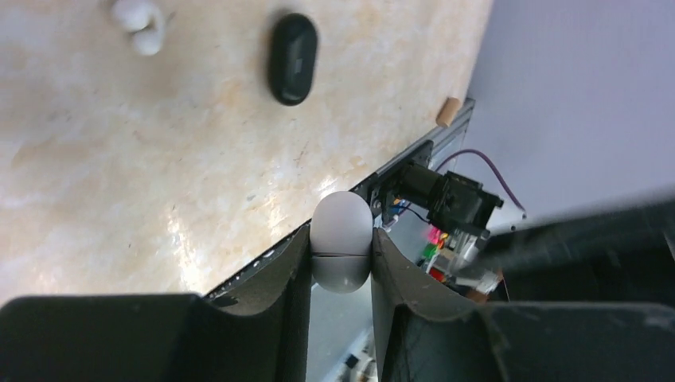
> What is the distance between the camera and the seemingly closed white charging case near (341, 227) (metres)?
0.123 metres.
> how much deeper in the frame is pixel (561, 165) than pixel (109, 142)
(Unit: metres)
0.510 metres.
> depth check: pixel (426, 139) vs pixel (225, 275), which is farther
Pixel (426, 139).
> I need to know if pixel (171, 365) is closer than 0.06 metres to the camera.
Yes.
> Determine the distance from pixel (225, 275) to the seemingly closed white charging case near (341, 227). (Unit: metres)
0.241 metres.
